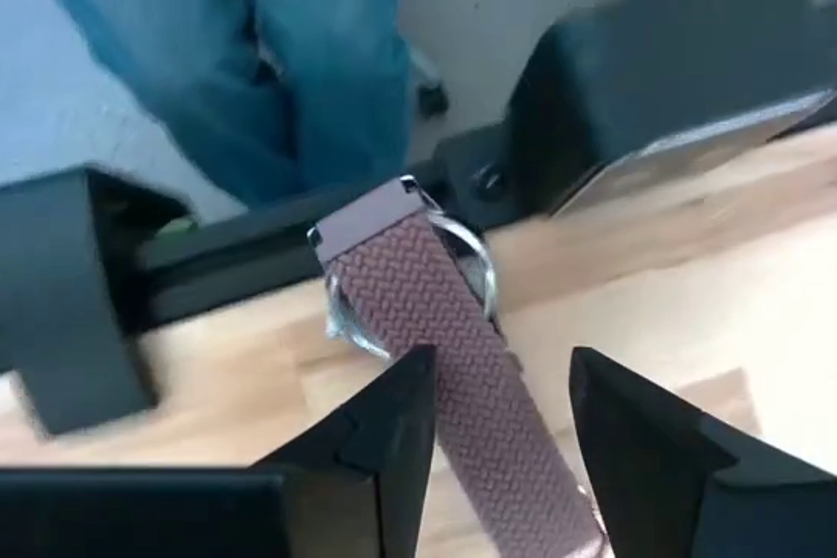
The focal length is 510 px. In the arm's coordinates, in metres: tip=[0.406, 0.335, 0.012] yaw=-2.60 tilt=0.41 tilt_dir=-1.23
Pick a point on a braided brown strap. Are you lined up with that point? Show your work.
Braided brown strap: pixel (402, 281)
Where the gripper would land: (504, 369)
Offset right in the picture: about -0.022 m
Offset up in the picture: about 0.018 m
Picture right, in the arm's axes = (cos(yaw), sin(yaw)) = (cos(-2.60), sin(-2.60)) = (-0.857, -0.516)
Picture up, in the arm's axes = (-sin(yaw), cos(yaw)) = (0.516, -0.857)
Move = offset right * picture right + offset up * picture up = -0.022 * (-0.857, -0.516) + 0.018 * (0.516, -0.857) = (0.028, -0.004) m
Target = tip + move = (0.406, 0.335) + (0.028, -0.004) = (0.434, 0.331) m
Distance to move = sqrt(0.028^2 + (-0.004)^2) = 0.028 m
Lined up (within 0.02 m)? 0.028 >= 0.02, so no
